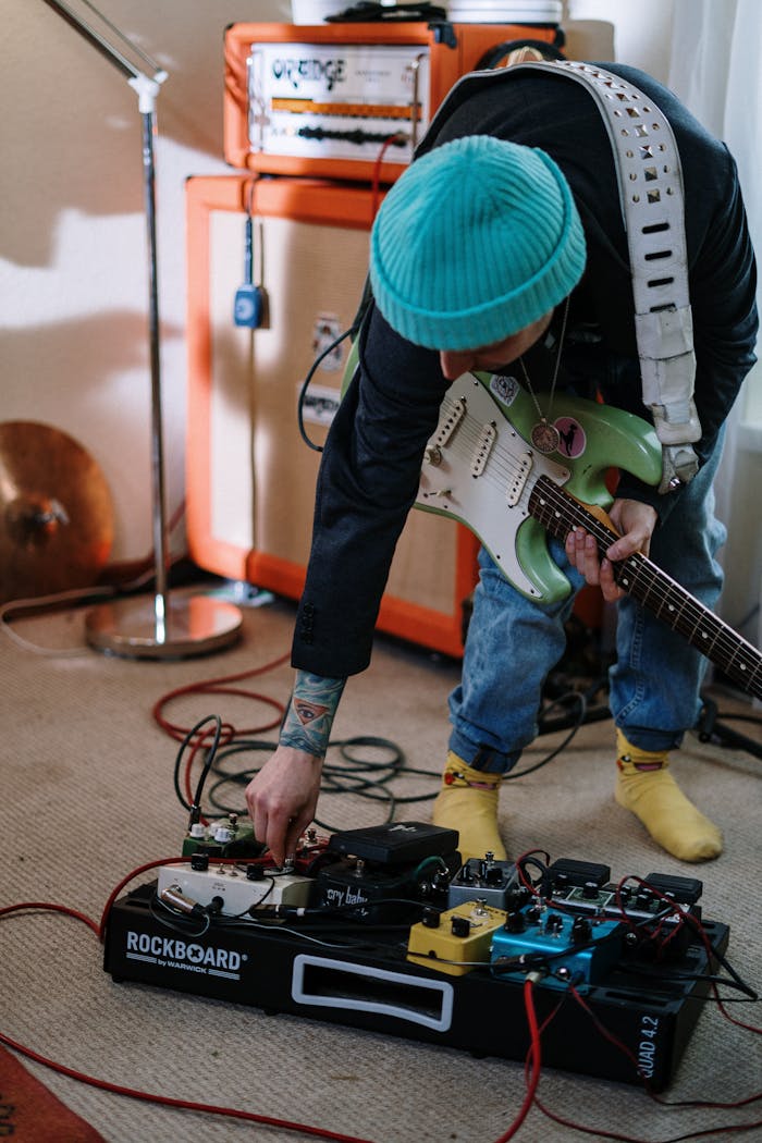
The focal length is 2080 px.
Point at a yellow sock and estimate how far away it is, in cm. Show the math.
Location: (663, 803)
Edges: (617, 730), (709, 860)
Size in pixels = √((709 - 617)² + (860 - 730)²) = 159 px
Physical size ≈ 24.5 cm
Distance = focal length · physical size / size in pixels = 2080 · 24.5 / 159 = 320.5 cm
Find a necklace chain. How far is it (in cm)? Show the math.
Location: (554, 369)
Edges: (540, 421), (568, 297)
Size in pixels = √((568 - 540)² + (421 - 297)²) = 127 px
Physical size ≈ 18.1 cm
Distance = focal length · physical size / size in pixels = 2080 · 18.1 / 127 = 296.4 cm
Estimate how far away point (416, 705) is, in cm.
382.2
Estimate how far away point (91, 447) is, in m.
4.353
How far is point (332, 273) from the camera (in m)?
3.959
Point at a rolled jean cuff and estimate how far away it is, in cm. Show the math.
Location: (482, 756)
Edges: (449, 744), (513, 766)
Size in pixels = √((513 - 449)² + (766 - 744)²) = 68 px
Physical size ≈ 10.4 cm
Distance = focal length · physical size / size in pixels = 2080 · 10.4 / 68 = 318.1 cm
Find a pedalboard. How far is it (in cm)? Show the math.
Location: (433, 946)
Edges: (109, 914), (712, 974)
Size in pixels = √((712 - 109)² + (974 - 914)²) = 606 px
Physical size ≈ 77.5 cm
Distance = focal length · physical size / size in pixels = 2080 · 77.5 / 606 = 266.0 cm
